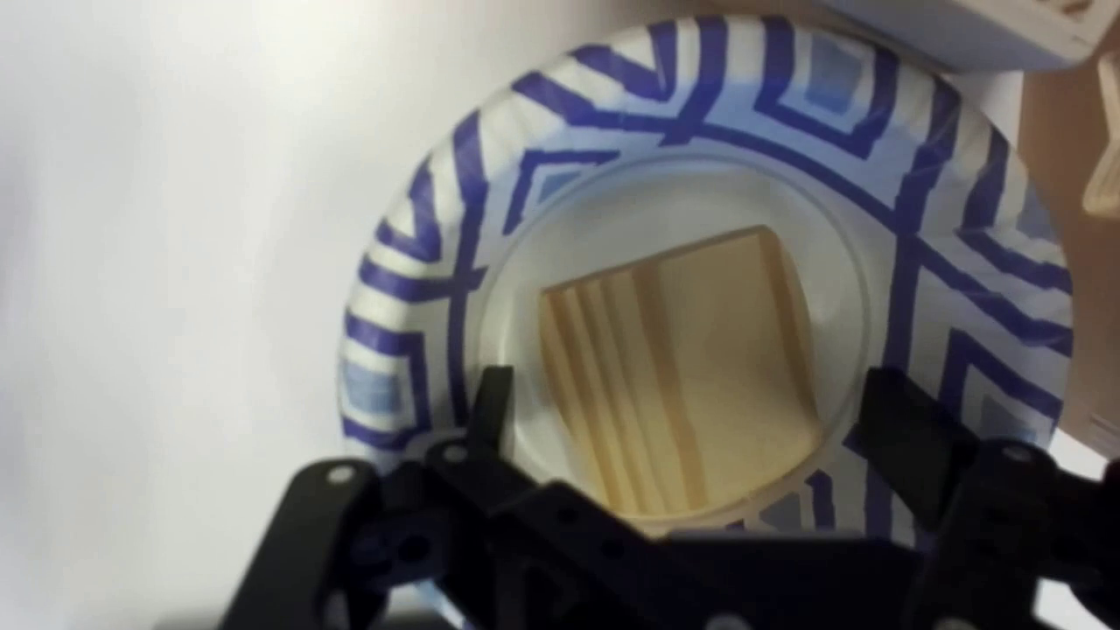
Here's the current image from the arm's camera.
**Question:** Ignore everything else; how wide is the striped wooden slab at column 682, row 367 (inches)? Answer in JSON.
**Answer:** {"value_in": 2.5}

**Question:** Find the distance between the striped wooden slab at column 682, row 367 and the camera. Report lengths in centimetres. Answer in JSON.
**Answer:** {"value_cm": 15.4}

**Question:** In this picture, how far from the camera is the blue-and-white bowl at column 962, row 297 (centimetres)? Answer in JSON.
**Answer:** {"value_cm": 12.9}

